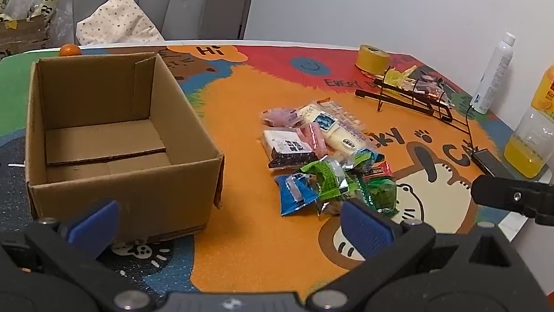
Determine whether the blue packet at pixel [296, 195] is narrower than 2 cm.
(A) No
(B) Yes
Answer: (A) No
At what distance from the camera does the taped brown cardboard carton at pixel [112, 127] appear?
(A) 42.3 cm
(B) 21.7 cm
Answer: (A) 42.3 cm
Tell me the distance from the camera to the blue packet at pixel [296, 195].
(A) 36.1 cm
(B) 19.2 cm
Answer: (A) 36.1 cm
